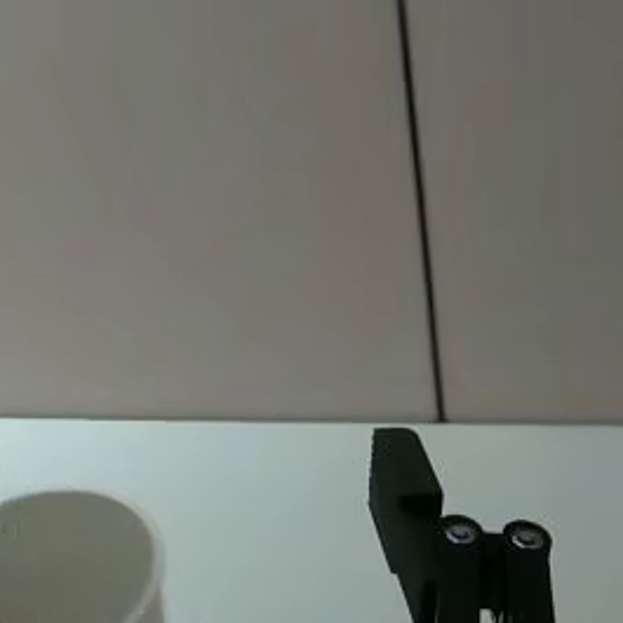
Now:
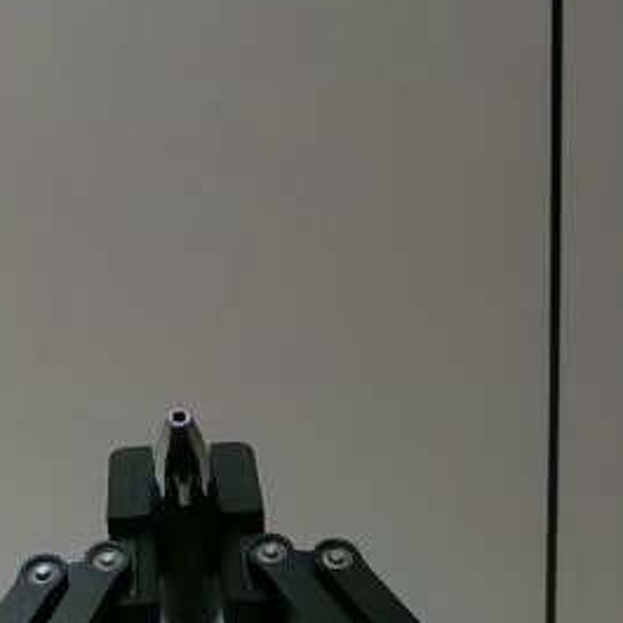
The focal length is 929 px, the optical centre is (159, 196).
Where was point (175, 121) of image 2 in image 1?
out of view
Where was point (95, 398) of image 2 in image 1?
[28, 228]
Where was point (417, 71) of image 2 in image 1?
out of view
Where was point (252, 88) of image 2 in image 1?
out of view
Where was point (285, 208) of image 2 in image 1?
[159, 46]
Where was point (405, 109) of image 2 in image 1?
out of view
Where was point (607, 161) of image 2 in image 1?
out of view
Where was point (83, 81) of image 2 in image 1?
out of view
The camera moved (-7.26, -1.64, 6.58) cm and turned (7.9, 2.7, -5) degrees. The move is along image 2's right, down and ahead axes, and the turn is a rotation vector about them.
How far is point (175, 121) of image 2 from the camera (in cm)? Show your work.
In image 1: out of view, so can't triangulate
Estimated depth ≈ 40.5 cm
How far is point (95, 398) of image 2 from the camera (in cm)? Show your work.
In image 1: (28, 228)
Lens distortion: small
Without the rotation = (28, 228) rotated by (-7.9, -2.7, 5) degrees = (-27, 344)
Disparity in x = -27 − 95 = -122 px
Pixels from centre = -27 − 159 = -186 px
Depth = (focal length × move right − pixels from centre × move ahead) / disparity = (929 × (-7.26) − (-186) × 6.58) / (-122) = (-6744.54 − (-1223.88)) / (-122) = -5520.66 / (-122) = 45.3 cm
